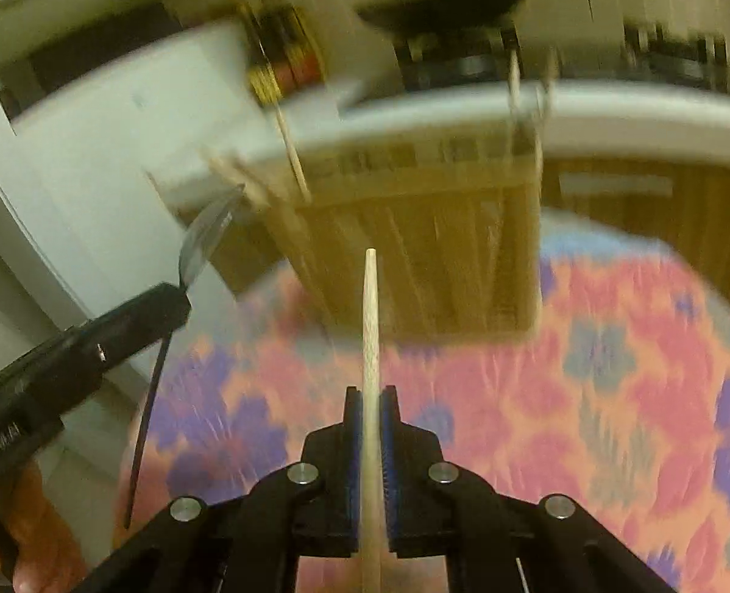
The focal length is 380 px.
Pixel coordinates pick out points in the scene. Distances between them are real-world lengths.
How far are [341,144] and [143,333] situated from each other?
20.3 centimetres

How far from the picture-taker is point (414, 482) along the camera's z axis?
7.6 centimetres

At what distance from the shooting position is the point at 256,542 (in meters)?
0.06

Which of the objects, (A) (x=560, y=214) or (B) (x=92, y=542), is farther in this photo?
(B) (x=92, y=542)

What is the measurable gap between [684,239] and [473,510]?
49.5 centimetres

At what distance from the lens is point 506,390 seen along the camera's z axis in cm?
24.4

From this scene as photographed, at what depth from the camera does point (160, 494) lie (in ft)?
0.87

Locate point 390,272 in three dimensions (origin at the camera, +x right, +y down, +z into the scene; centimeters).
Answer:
(1.7, -1.6, 25.0)

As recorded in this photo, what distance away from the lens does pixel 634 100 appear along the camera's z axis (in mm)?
281

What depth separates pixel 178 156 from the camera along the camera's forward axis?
609 mm

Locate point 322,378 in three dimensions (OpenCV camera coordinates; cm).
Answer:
(-3.5, 6.8, 30.5)

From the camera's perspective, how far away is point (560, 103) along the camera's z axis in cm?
30.8

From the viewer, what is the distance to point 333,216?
226mm

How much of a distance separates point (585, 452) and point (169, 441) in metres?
0.35

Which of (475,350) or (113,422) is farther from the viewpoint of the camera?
(113,422)

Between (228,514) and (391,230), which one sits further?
(391,230)

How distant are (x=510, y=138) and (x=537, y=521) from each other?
21.9 cm

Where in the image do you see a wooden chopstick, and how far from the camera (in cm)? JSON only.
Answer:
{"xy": [370, 317], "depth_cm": 14.9}

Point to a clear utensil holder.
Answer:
(421, 243)
